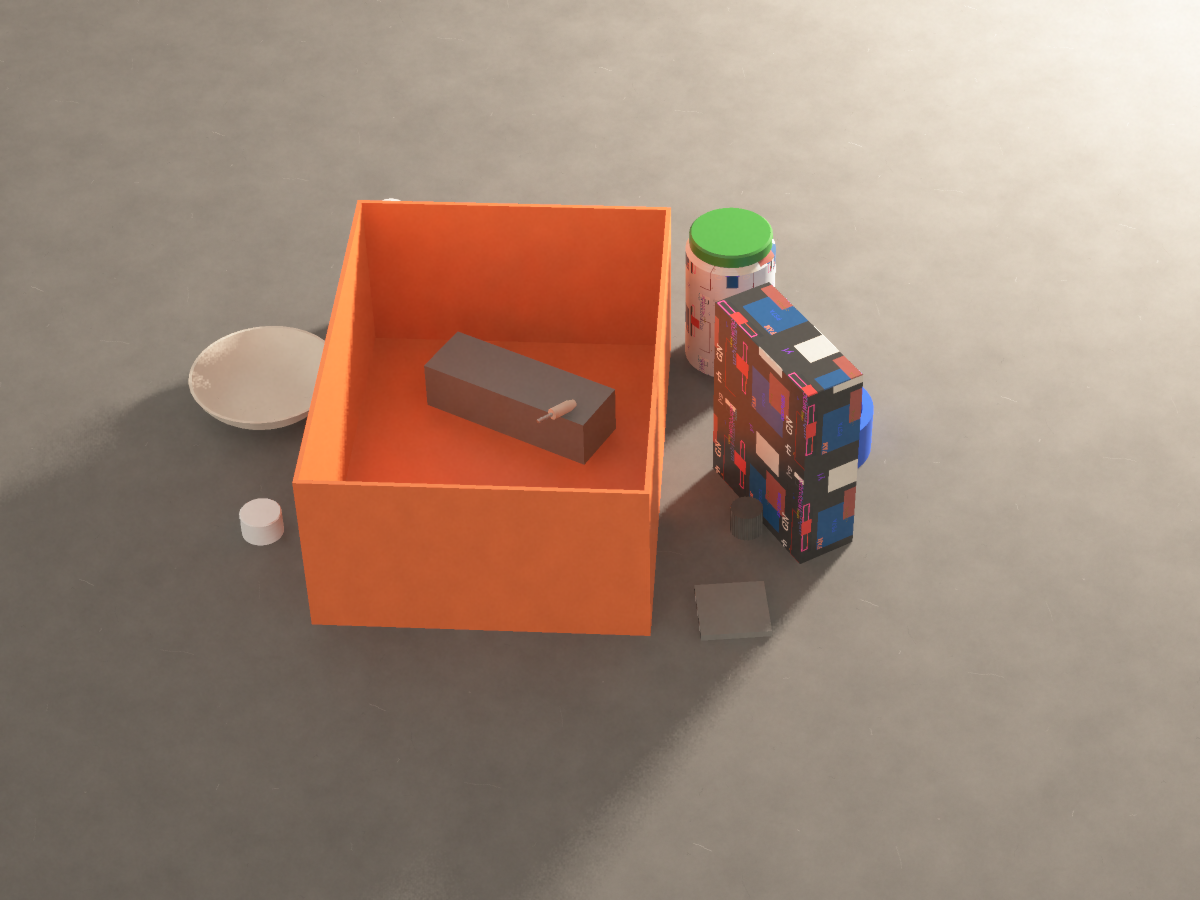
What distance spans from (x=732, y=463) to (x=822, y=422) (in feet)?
0.575

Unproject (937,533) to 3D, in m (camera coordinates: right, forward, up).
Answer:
(0.308, 2.300, -0.076)

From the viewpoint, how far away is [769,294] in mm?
2243

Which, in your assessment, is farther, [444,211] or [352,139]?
[352,139]

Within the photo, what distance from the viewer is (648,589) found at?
85.52 inches

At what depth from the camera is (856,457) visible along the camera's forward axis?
87.48 inches

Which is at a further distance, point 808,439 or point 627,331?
point 627,331

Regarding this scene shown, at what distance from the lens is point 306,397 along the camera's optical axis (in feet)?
8.047

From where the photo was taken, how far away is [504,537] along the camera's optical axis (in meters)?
2.142

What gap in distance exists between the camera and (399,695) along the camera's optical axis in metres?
2.164

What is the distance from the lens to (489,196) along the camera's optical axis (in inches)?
106.26

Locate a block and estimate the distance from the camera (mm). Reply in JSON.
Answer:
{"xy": [520, 397], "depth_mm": 2372}

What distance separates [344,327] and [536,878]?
0.585 m

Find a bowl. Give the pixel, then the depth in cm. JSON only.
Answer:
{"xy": [258, 377], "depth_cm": 247.7}

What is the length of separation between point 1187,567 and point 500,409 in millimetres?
651

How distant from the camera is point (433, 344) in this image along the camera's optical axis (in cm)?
251.1

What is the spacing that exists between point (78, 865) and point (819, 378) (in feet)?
2.416

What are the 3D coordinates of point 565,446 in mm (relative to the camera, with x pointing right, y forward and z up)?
(-32, 2372, 3)

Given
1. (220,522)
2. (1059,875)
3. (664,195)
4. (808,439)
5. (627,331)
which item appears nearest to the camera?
(1059,875)
